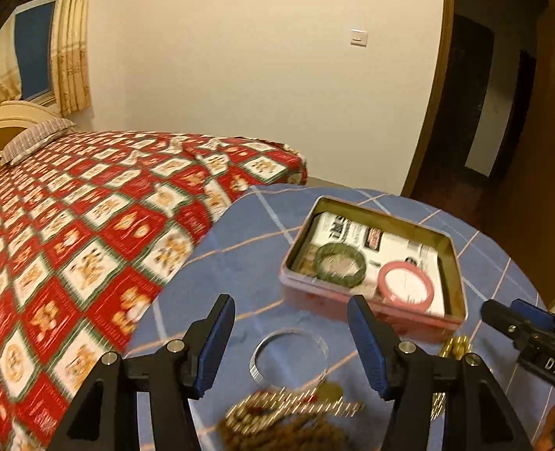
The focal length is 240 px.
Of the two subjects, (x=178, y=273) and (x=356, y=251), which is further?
(x=356, y=251)

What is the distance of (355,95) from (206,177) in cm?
112.7

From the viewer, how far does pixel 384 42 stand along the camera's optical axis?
0.905 meters

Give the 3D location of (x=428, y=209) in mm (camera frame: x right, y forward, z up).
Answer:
(283, 388, 33)

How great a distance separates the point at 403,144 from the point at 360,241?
119.0cm

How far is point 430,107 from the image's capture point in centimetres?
100.6

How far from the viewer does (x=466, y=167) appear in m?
2.332

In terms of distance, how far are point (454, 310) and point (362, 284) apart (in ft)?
0.374

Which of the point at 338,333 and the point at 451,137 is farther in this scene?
the point at 451,137

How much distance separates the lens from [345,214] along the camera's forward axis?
32.4cm

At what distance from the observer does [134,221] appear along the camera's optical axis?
31.9cm

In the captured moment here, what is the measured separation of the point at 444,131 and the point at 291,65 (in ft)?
7.140

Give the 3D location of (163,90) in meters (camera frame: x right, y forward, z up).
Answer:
(-0.922, 1.540, 1.089)

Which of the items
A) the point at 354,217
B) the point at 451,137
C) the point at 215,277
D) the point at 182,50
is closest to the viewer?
the point at 215,277

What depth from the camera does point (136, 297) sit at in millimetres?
234

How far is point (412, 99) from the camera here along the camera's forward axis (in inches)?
40.47

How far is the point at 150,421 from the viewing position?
12.1 centimetres

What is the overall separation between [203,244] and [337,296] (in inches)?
6.80

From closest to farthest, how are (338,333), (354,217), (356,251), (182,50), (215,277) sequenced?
(338,333) < (215,277) < (356,251) < (354,217) < (182,50)

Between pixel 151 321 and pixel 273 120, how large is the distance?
1.444 m

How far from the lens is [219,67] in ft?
4.325

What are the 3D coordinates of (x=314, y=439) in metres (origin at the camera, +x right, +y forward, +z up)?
(0.024, 0.115, -0.148)

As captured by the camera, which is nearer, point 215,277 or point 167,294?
point 167,294
